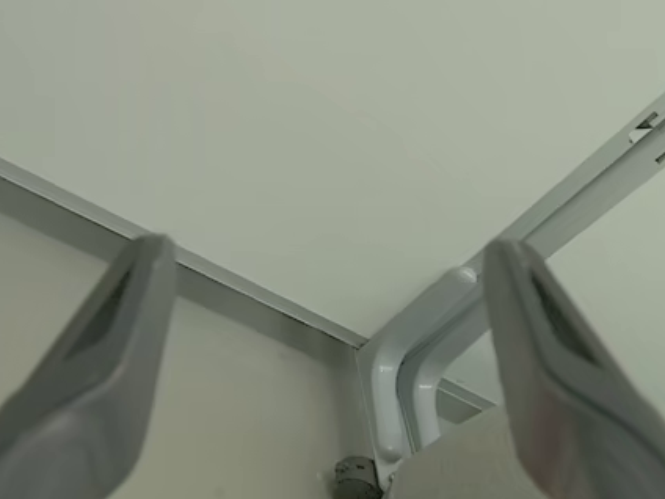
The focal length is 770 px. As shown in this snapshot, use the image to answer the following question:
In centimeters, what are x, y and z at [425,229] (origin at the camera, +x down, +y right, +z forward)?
(-2.1, 10.2, 83.7)

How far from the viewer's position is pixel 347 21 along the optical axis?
0.665 metres

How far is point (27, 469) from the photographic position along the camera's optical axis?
7.1 cm

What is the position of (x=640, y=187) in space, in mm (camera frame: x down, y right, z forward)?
(-67, 332, 833)

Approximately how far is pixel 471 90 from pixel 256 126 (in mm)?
206

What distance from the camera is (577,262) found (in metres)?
0.899

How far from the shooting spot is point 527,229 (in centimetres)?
85.0

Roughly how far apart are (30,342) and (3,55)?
0.259 metres

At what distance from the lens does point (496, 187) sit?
0.809m

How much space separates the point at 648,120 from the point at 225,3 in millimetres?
442

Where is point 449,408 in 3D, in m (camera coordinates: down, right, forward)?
(0.207, 0.153, 1.014)

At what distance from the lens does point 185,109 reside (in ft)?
2.301

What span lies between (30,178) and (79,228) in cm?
11.8

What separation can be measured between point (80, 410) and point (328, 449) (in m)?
0.840

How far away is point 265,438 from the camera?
0.834 metres

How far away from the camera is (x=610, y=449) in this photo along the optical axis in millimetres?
74

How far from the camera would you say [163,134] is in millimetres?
717
